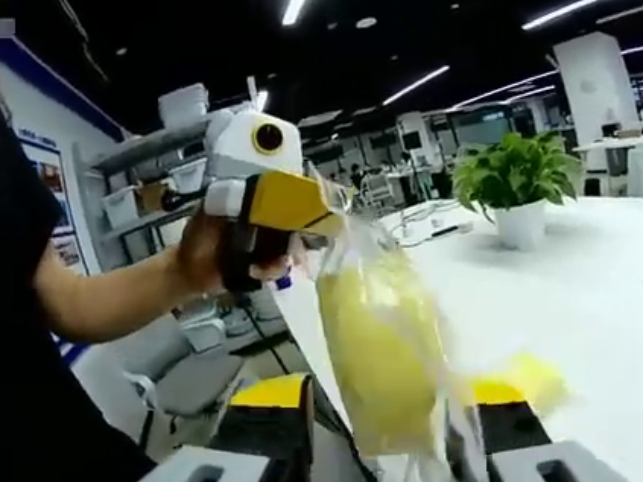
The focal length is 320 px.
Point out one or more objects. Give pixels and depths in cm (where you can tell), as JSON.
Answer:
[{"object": "potted plant", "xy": [511, 187], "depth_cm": 68.7}, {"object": "clear plastic bag", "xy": [385, 347]}]

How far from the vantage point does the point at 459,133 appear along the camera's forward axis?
529.7 centimetres

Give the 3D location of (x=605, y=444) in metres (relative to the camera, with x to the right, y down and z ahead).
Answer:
(0.278, 0.220, 0.177)

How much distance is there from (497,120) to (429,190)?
188.2 centimetres

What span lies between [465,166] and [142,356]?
1.624 metres

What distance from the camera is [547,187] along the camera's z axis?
2.052ft

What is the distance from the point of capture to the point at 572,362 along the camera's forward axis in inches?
12.39

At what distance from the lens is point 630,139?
6.660 ft

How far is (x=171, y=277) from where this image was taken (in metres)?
0.288

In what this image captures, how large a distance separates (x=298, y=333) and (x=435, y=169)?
544.0cm

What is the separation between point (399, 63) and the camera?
4.396 metres

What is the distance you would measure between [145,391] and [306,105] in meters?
5.050

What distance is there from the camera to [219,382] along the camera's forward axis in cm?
138.5

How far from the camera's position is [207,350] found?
1.780 m

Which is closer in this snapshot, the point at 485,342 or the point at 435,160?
the point at 485,342

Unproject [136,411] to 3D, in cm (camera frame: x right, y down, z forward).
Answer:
(-135.4, 115.9, 172.6)

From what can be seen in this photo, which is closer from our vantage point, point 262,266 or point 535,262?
point 262,266

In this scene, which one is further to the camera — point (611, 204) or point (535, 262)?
point (611, 204)
